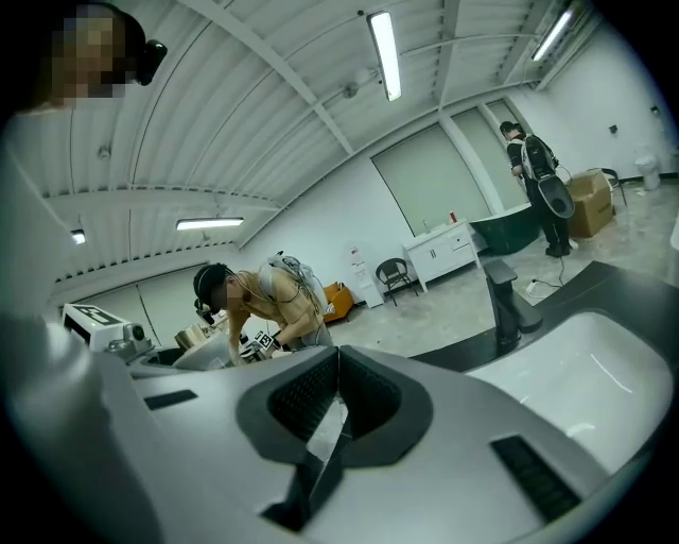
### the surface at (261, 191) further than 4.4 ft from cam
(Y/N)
Y.

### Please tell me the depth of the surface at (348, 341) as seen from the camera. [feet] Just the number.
6.9

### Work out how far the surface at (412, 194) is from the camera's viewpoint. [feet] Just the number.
8.4

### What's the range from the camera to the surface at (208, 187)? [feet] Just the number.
5.7

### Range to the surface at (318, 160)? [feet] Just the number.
8.4

